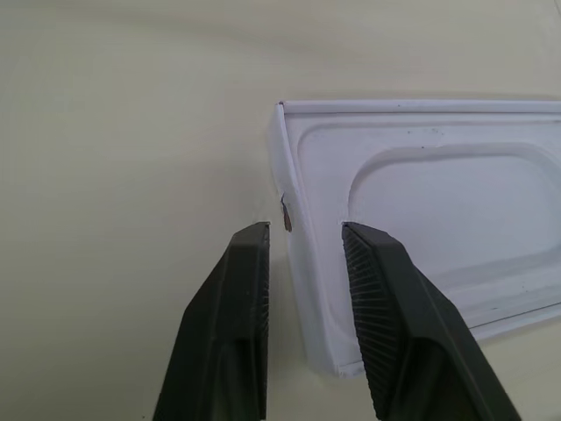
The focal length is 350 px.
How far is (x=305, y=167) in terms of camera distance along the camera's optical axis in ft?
0.370

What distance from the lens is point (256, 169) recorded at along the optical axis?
0.124 meters

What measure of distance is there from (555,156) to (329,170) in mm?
115

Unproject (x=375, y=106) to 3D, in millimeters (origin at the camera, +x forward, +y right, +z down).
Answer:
(127, 37, -38)

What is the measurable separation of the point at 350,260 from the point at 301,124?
5.2cm

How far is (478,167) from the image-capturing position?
14.4cm

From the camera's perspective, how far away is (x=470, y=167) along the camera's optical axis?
0.142m

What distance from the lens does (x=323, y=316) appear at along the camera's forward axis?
9.5cm

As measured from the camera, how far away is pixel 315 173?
0.371 ft

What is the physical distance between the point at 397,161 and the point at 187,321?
0.100m

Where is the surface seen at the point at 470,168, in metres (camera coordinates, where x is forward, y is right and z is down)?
(0.142, 0.081, -0.017)

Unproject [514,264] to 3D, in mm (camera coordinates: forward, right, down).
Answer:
(128, 89, 20)

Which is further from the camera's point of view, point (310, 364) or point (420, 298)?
point (310, 364)

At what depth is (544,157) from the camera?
153mm

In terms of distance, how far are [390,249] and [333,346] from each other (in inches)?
1.37

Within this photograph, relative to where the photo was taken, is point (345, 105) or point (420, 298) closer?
point (420, 298)

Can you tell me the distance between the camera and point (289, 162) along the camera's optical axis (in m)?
0.109

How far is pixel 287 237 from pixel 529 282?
9.3cm

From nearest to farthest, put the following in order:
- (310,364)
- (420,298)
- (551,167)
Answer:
(420,298), (310,364), (551,167)

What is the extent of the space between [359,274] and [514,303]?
0.080 meters

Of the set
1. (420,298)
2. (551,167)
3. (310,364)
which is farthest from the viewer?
(551,167)

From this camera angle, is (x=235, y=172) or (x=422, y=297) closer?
(x=422, y=297)

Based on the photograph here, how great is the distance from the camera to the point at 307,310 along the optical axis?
100 mm
